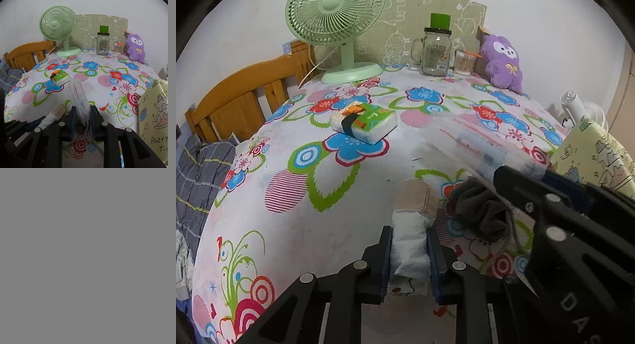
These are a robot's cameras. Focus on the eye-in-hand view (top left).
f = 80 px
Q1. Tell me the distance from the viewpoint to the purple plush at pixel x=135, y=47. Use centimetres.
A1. approximately 38.2 centimeters

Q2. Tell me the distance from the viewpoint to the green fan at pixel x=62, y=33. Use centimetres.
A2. approximately 34.5 centimeters

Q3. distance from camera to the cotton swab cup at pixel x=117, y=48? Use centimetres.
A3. approximately 45.9 centimeters

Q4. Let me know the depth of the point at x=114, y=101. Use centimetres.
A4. approximately 19.5 centimeters

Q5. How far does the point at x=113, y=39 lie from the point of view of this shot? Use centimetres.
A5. approximately 49.5 centimeters

